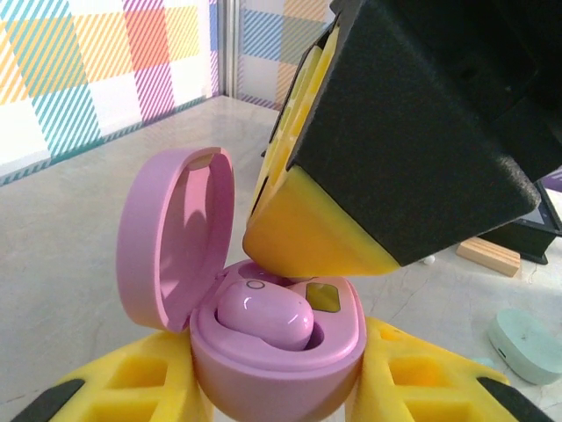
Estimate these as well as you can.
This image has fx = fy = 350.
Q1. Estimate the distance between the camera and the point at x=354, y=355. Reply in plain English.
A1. Approximately 67 mm.

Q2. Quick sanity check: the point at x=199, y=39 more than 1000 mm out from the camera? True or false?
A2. False.

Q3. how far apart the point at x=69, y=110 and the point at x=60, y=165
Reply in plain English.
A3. Approximately 89 mm.

